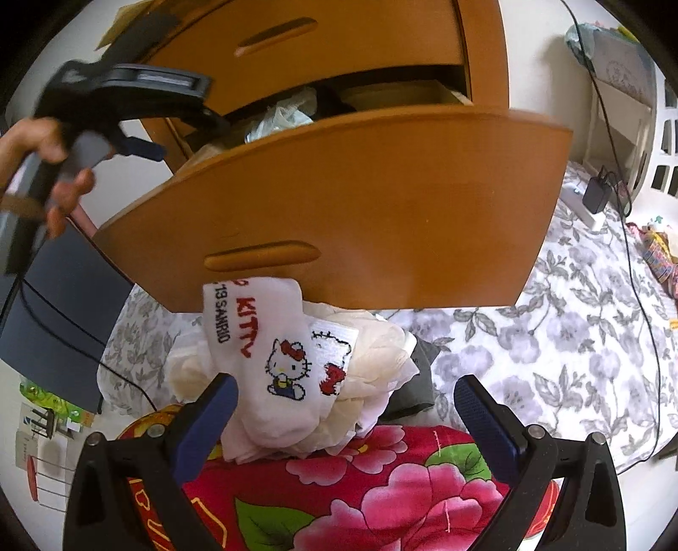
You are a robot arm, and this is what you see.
more distant: point (423,388) or point (337,250): point (423,388)
how much farther point (395,456) is than point (374,114) (metres): 0.04
point (358,234) depth value (metres): 0.14
point (470,361) vs point (315,345) depth delta (metres): 0.11
point (423,388) ↔ point (395,456) distance (metres): 0.12
